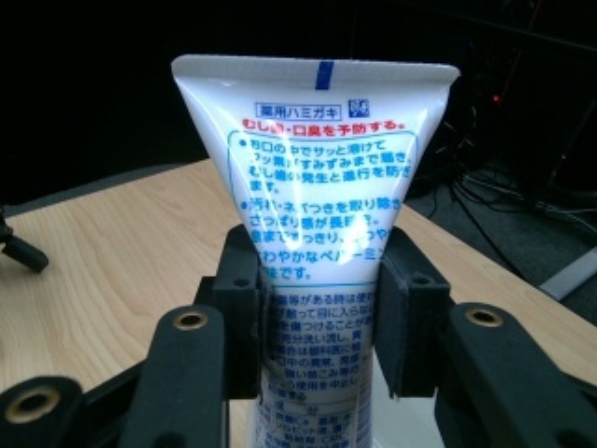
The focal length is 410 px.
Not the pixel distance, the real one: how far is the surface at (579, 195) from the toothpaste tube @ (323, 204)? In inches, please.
87.5 inches

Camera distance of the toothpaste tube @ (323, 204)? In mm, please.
84 millimetres

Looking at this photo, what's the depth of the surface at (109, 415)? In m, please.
0.062 metres

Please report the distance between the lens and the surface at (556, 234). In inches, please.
67.0 inches

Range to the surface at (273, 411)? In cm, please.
9.0 centimetres

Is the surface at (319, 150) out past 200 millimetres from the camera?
No

